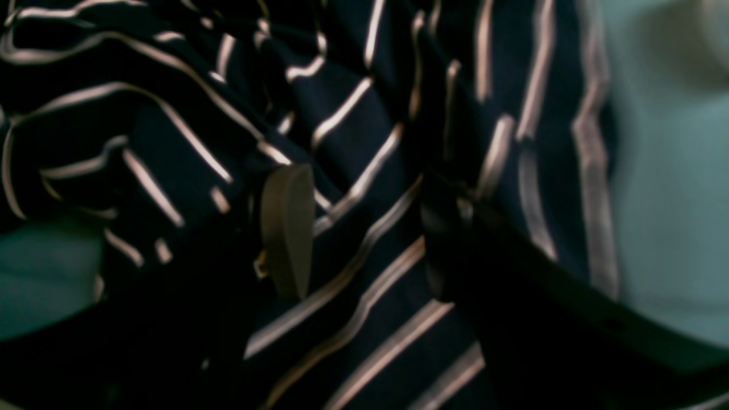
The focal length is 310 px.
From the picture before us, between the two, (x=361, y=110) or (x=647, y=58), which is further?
(x=647, y=58)

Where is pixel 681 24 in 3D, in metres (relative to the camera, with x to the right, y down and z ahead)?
(0.209, -0.120, 0.202)

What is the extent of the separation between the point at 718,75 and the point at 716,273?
12.7 cm

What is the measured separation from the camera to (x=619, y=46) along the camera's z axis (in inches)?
7.80

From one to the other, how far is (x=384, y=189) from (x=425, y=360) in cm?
8.9

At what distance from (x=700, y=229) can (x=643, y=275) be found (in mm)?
46

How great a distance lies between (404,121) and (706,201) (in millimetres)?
187

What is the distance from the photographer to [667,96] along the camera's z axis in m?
0.19

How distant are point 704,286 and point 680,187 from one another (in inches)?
2.25

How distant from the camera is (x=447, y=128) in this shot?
0.15 metres

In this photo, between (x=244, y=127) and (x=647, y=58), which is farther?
(x=647, y=58)

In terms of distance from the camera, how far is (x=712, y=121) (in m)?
0.19

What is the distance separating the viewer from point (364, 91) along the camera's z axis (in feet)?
0.51

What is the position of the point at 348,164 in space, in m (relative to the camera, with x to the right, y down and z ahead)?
(-0.008, -0.019, 0.146)

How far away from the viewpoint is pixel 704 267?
0.568ft

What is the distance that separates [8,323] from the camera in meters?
0.18

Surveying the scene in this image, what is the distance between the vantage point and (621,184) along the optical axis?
18.2 centimetres

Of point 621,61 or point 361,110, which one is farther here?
point 621,61

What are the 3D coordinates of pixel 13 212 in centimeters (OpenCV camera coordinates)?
(-20.8, 0.4, 18.1)

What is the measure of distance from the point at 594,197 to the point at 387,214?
118 millimetres

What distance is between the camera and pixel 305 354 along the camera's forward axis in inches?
6.04
